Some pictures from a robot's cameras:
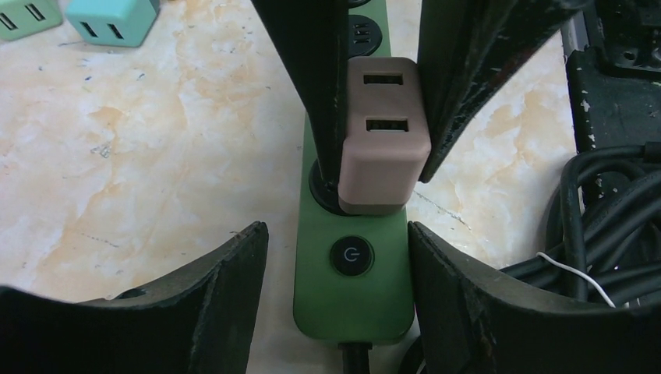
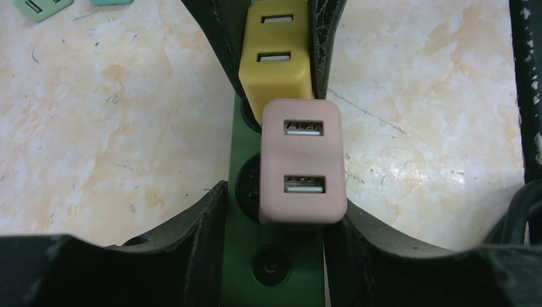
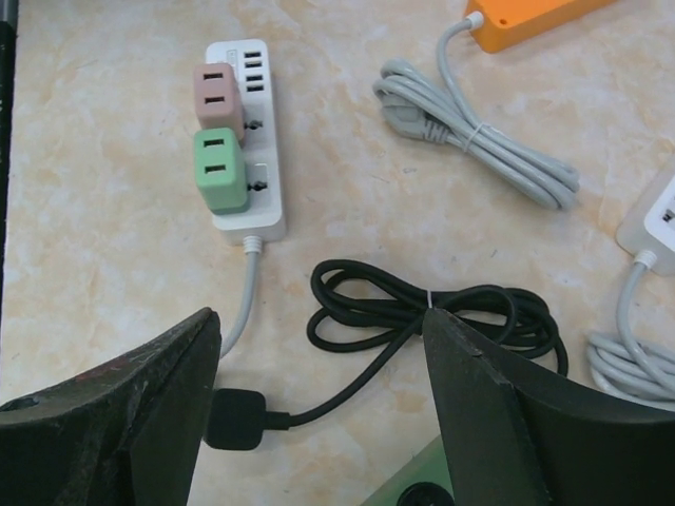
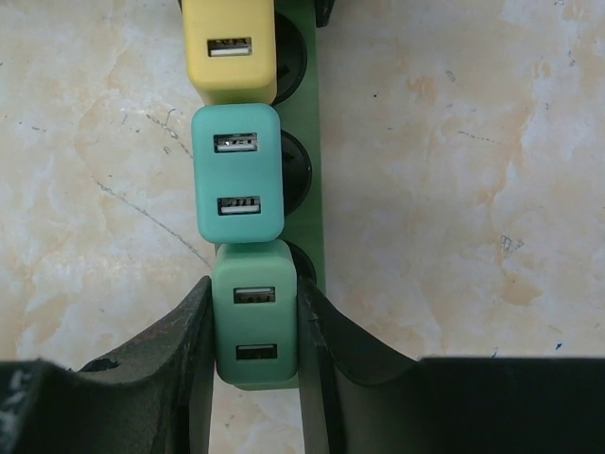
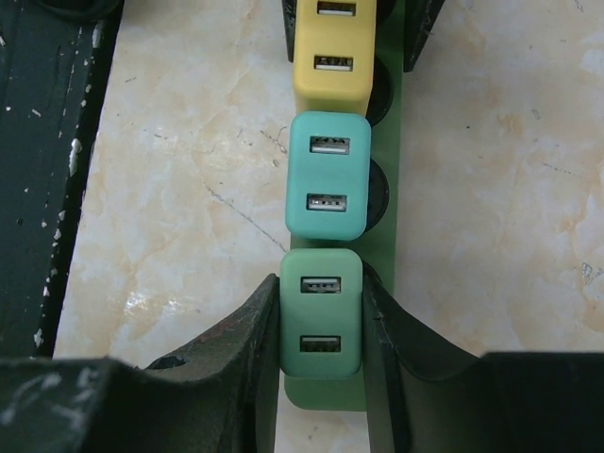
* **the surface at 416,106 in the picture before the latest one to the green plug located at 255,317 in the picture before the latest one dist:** 13 centimetres
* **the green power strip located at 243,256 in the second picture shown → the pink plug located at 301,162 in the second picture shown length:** 6 centimetres
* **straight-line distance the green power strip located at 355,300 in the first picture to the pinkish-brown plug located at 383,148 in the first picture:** 6 centimetres
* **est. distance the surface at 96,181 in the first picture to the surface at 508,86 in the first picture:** 25 centimetres
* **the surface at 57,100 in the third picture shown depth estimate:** 37 centimetres
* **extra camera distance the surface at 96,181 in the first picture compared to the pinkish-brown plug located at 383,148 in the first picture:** 9 centimetres
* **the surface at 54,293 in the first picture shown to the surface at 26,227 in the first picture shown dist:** 4 centimetres
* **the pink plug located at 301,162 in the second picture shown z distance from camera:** 8 centimetres
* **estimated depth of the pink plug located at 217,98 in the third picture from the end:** 29 centimetres
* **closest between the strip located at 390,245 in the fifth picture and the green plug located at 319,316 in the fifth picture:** The green plug
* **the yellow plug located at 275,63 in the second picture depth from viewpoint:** 10 centimetres
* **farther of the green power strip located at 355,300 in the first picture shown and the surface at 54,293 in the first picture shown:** The surface at 54,293 in the first picture shown
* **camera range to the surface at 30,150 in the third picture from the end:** 36 centimetres
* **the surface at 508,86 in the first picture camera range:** 21 centimetres
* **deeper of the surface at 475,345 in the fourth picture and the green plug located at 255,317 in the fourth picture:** The surface at 475,345 in the fourth picture
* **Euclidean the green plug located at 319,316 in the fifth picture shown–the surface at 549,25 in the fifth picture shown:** 20 centimetres
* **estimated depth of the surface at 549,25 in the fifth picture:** 20 centimetres
